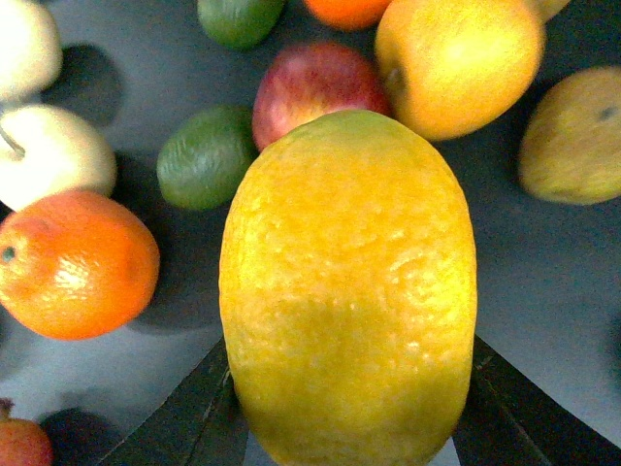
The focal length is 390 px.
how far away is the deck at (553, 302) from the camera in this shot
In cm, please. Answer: About 21.7 cm.
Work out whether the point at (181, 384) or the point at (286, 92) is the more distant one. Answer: The point at (286, 92).
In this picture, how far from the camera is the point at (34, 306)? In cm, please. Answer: About 21.2 cm.
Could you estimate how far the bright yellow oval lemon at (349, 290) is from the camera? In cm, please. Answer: About 6.4 cm.
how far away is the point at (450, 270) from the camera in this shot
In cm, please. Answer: About 6.7 cm.
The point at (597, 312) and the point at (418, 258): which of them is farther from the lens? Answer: The point at (597, 312).
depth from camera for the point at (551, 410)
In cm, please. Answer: About 6.6 cm.
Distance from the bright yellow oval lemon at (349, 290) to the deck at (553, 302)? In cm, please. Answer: About 20.3 cm.
